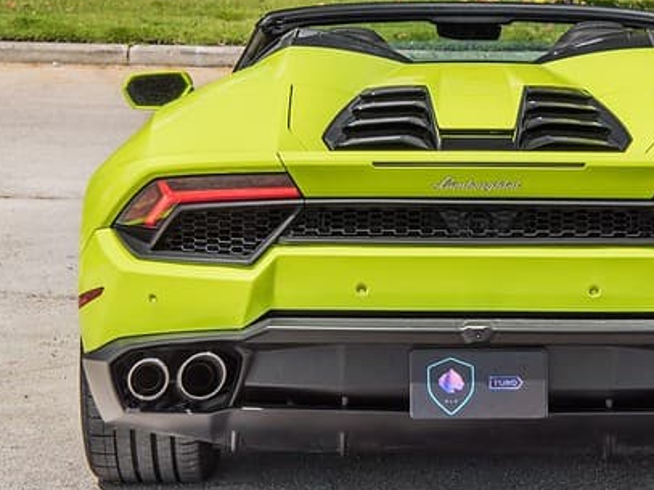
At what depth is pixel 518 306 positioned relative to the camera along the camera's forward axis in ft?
14.6

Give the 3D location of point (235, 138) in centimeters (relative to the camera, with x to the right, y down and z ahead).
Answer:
(-23, -26, 469)

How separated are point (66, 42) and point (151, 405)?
503 inches

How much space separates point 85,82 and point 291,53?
414 inches

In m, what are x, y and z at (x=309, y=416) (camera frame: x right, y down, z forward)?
(-0.04, 0.41, 4.56)

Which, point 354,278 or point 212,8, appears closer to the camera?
point 354,278

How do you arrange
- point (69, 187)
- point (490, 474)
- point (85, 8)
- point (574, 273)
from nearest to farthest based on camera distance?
point (574, 273) < point (490, 474) < point (69, 187) < point (85, 8)

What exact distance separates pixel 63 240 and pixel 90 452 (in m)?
3.98

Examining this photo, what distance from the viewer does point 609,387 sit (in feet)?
14.7

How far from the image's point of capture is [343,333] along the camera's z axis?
4.47 m

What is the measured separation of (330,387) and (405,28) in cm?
863

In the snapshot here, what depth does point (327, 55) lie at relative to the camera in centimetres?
528

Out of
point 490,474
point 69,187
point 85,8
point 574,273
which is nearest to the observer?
point 574,273

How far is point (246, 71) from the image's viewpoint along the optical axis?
5.37 m

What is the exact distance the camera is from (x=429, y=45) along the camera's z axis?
239 inches

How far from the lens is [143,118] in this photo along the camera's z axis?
43.7ft

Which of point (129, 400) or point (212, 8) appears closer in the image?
point (129, 400)

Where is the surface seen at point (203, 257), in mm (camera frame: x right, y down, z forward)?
(-299, 31, 4621)

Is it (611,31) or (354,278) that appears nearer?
(354,278)

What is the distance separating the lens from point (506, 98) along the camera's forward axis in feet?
15.7

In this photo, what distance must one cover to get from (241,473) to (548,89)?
1.47 meters

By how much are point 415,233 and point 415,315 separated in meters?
0.21

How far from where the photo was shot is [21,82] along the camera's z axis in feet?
51.1
